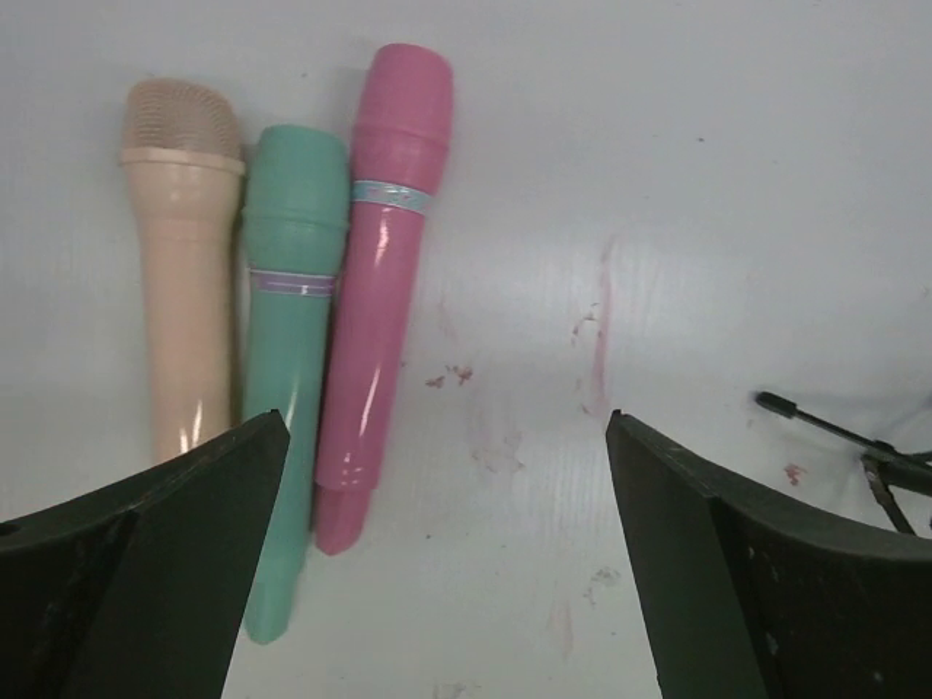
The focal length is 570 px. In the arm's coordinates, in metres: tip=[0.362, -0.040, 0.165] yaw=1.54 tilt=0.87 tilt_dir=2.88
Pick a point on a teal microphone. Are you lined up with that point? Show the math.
Teal microphone: pixel (296, 211)
Where the gripper would land if it went straight down: (389, 387)
Offset right in the picture ≈ -0.039 m
Offset up in the picture ≈ 0.076 m
Picture right, in the arm's axes = (cos(yaw), sin(yaw)) = (cos(1.54), sin(1.54)) = (0.031, 1.000)
Picture up, in the arm's axes = (-sin(yaw), cos(yaw)) = (-1.000, 0.031)
Move = offset right × picture right + offset up × picture up = -0.039 × (0.031, 1.000) + 0.076 × (-1.000, 0.031) = (-0.077, -0.037) m
New position = tip + move = (0.362, -0.040) + (-0.077, -0.037) = (0.285, -0.077) m
Distance to move = √((-0.077)² + (-0.037)²) = 0.085 m
Lined up (within 0.02 m)? 0.085 ≥ 0.02, so no
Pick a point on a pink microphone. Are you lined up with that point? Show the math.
Pink microphone: pixel (402, 124)
Where the gripper would land if it went straight down: (389, 387)
Offset right in the picture ≈ 0.004 m
Offset up in the picture ≈ 0.114 m
Picture right, in the arm's axes = (cos(yaw), sin(yaw)) = (cos(1.54), sin(1.54)) = (0.031, 1.000)
Picture up, in the arm's axes = (-sin(yaw), cos(yaw)) = (-1.000, 0.031)
Move = offset right × picture right + offset up × picture up = 0.004 × (0.031, 1.000) + 0.114 × (-1.000, 0.031) = (-0.114, 0.008) m
New position = tip + move = (0.362, -0.040) + (-0.114, 0.008) = (0.248, -0.032) m
Distance to move = √((-0.114)² + 0.008²) = 0.114 m
Lined up (within 0.02 m)? 0.114 ≥ 0.02, so no
